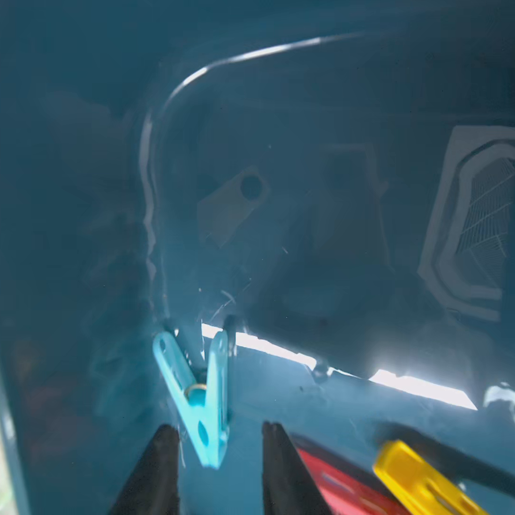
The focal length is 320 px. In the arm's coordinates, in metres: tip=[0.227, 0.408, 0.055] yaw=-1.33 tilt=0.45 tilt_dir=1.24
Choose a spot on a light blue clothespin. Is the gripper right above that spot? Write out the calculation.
Light blue clothespin: pixel (201, 401)
Spot straight below the gripper: (257, 359)
Gap right in the image ≈ -0.019 m
Gap up in the image ≈ -0.016 m
Image right, in the arm's axes = (cos(yaw), sin(yaw)) = (cos(-1.33), sin(-1.33)) = (0.238, -0.971)
Image up, in the arm's axes = (-sin(yaw), cos(yaw)) = (0.971, 0.238)
Move = gap right × image right + gap up × image up = -0.019 × (0.238, -0.971) + (-0.016) × (0.971, 0.238) = (-0.020, 0.015) m
Target = tip + move = (0.227, 0.408) + (-0.020, 0.015) = (0.207, 0.423) m
Distance to move = √((-0.020)² + 0.015²) = 0.025 m
Lined up (within 0.02 m)? 0.025 ≥ 0.02, so no
